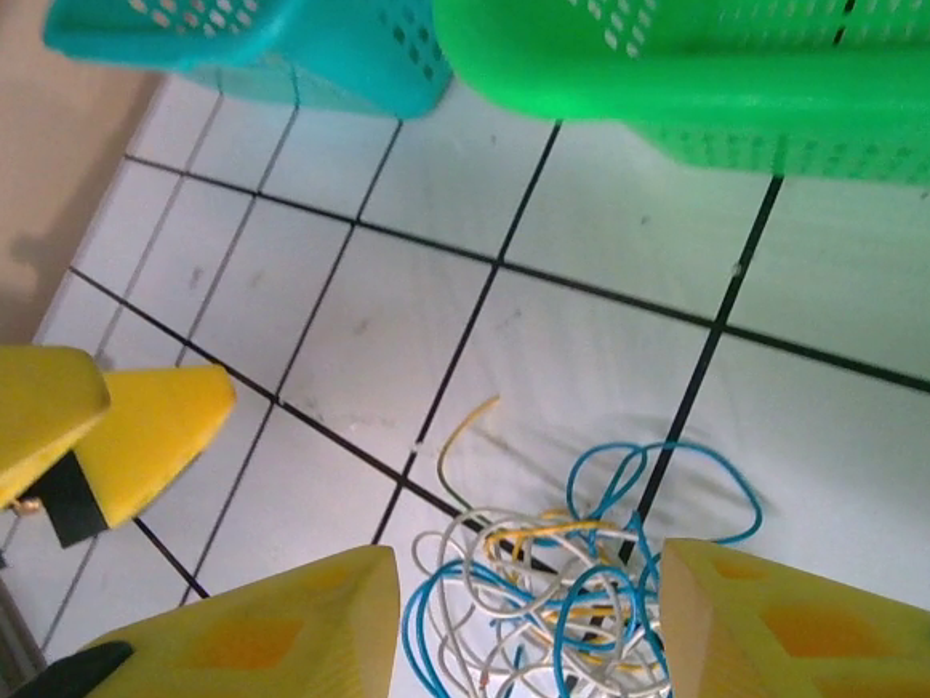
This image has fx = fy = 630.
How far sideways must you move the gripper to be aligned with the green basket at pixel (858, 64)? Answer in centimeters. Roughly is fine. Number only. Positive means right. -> 6
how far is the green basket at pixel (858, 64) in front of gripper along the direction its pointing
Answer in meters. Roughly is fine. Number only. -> 0.05
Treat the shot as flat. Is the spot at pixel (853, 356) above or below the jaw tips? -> above
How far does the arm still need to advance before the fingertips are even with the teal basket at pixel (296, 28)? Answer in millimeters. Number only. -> 190
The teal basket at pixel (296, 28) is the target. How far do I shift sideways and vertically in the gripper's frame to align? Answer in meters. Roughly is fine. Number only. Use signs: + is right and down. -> [-0.08, -0.07]
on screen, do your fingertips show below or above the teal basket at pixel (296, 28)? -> below
